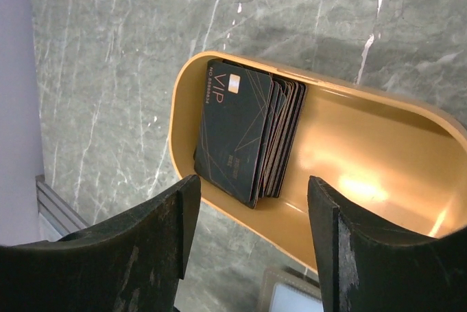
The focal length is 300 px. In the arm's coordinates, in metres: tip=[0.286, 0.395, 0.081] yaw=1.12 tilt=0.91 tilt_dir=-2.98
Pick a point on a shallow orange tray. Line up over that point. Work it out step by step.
Shallow orange tray: at (380, 143)
Spot straight below the gripper: (313, 161)
Error right in the image ≈ 0.042 m
Error up in the image ≈ 0.016 m
Image right, in the arm's axes = (cos(yaw), sin(yaw)) = (cos(1.12), sin(1.12)) = (0.436, 0.900)
Image up, in the arm's axes = (-sin(yaw), cos(yaw)) = (-0.900, 0.436)
Move = error right × image right + error up × image up = 0.042 × (0.436, 0.900) + 0.016 × (-0.900, 0.436) = (0.004, 0.045) m
New position = tip + move = (0.286, 0.395) + (0.004, 0.045) = (0.290, 0.440) m
Length of the move = √(0.004² + 0.045²) = 0.045 m
Lined up to begin with (within 0.02 m)? 0.045 ≥ 0.02, so no
